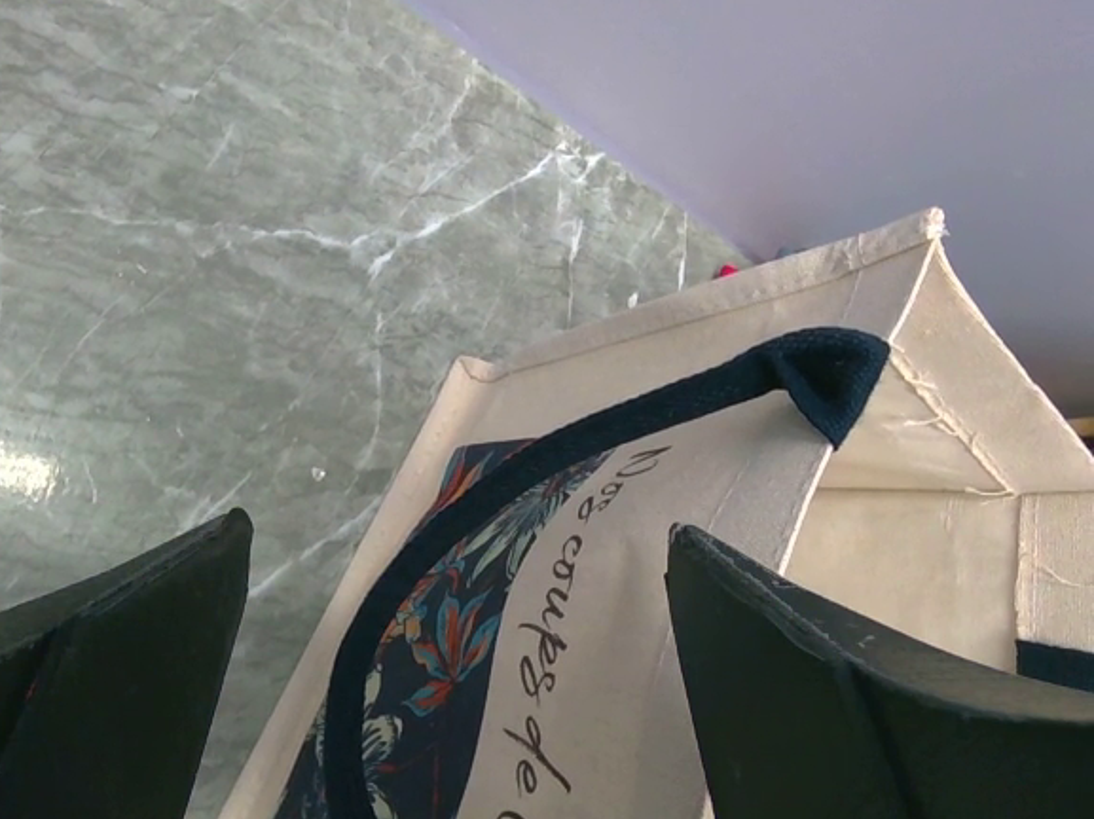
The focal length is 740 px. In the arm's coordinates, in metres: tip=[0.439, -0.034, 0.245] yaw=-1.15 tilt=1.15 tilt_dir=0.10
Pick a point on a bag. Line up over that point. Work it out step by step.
Bag: pixel (497, 746)
Going straight down, the gripper lands at: (185, 551)
Offset right in the image ≈ 0.055 m
Offset up in the image ≈ -0.059 m
Image right, in the arm's axes = (cos(yaw), sin(yaw)) = (cos(-1.15), sin(-1.15)) = (0.408, -0.913)
Image up, in the arm's axes = (-sin(yaw), cos(yaw)) = (0.913, 0.408)
Move = offset right × image right + offset up × image up = 0.055 × (0.408, -0.913) + (-0.059) × (0.913, 0.408) = (-0.031, -0.074) m
Target = tip + move = (0.439, -0.034) + (-0.031, -0.074) = (0.408, -0.108) m
Length of the move = √((-0.031)² + (-0.074)²) = 0.080 m
Lined up before the move (within 0.02 m)? 0.080 ≥ 0.02, so no
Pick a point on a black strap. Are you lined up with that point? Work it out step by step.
Black strap: pixel (825, 366)
Going straight down, the gripper lands at: (185, 551)
Offset right in the image ≈ 0.090 m
Offset up in the image ≈ 0.044 m
Image right, in the arm's axes = (cos(yaw), sin(yaw)) = (cos(-1.15), sin(-1.15)) = (0.408, -0.913)
Image up, in the arm's axes = (-sin(yaw), cos(yaw)) = (0.913, 0.408)
Move = offset right × image right + offset up × image up = 0.090 × (0.408, -0.913) + 0.044 × (0.913, 0.408) = (0.077, -0.064) m
Target = tip + move = (0.439, -0.034) + (0.077, -0.064) = (0.516, -0.098) m
Length of the move = √(0.077² + (-0.064)²) = 0.100 m
Lined up (within 0.02 m)? 0.100 ≥ 0.02, so no
